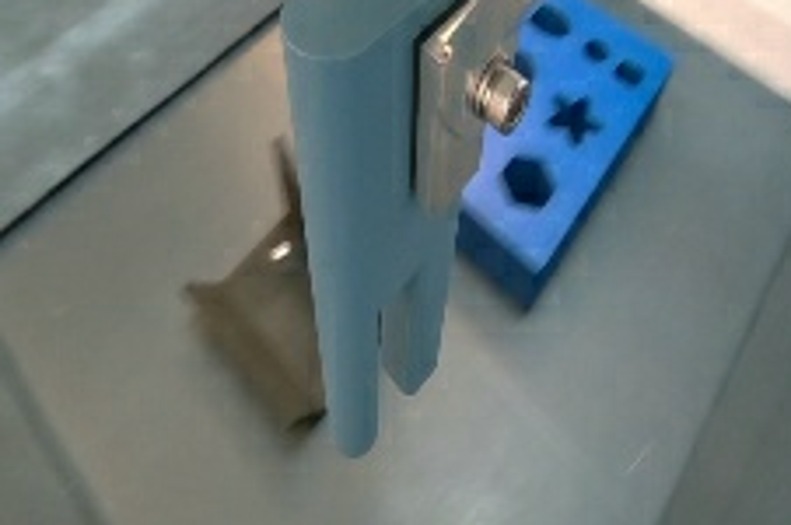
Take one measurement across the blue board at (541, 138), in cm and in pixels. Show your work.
Actual span ≈ 23.0 cm
Opposite edges: (469, 256), (615, 21)
Span in the image = √((615 - 469)² + (256 - 21)²) = 277 px
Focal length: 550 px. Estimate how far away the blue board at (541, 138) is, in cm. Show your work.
Distance from the camera = focal length · actual span / span in the image = 550 · 23.0 / 277 = 45.7 cm
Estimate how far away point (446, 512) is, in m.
0.368
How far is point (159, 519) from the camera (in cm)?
36.6
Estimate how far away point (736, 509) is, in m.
0.330
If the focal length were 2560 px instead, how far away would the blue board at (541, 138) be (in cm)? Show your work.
Distance from the camera = focal length · actual span / span in the image = 2560 · 23.0 / 277 = 212.6 cm
